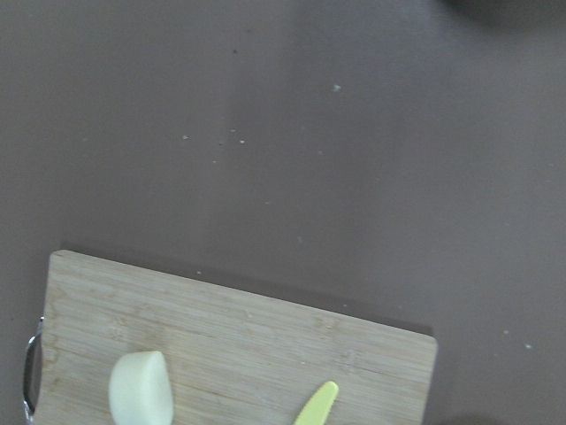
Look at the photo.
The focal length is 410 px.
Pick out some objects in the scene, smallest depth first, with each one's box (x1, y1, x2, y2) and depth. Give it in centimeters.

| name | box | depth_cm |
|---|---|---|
| white vegetable piece | [109, 351, 173, 425] | 30.8 |
| green knife | [294, 381, 339, 425] | 32.5 |
| wooden cutting board | [34, 251, 436, 425] | 33.6 |

